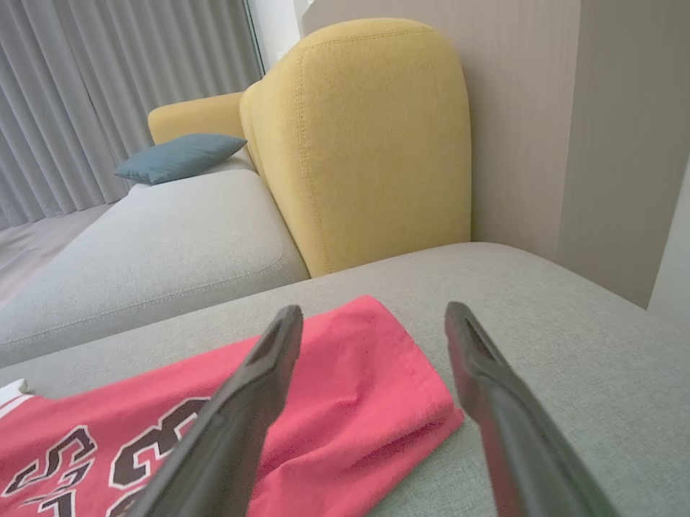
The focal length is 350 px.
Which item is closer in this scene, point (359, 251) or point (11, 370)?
point (11, 370)

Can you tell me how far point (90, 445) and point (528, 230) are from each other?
0.584 m

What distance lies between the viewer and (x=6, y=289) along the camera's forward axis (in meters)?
1.789

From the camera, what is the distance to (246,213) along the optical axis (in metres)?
0.904

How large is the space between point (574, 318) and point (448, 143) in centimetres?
35.7

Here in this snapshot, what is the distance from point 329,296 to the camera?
0.421 m

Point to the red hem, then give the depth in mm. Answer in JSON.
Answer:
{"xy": [369, 388], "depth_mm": 239}

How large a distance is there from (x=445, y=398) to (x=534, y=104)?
1.450ft

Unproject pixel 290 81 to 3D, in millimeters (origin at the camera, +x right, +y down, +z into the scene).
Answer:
(-78, -253, 533)

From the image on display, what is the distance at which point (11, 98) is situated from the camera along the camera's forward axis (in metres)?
2.978

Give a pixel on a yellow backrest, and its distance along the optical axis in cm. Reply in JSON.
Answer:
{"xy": [369, 136], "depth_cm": 53.5}

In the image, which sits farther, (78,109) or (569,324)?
(78,109)

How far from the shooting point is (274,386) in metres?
0.083

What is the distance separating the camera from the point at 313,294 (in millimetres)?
434

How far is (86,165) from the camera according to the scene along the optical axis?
3.295 meters

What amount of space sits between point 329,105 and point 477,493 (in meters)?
0.488

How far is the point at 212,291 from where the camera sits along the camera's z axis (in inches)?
24.25

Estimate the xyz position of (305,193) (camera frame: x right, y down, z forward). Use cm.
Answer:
(-6.1, -10.2, 57.5)

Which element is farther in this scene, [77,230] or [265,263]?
[77,230]
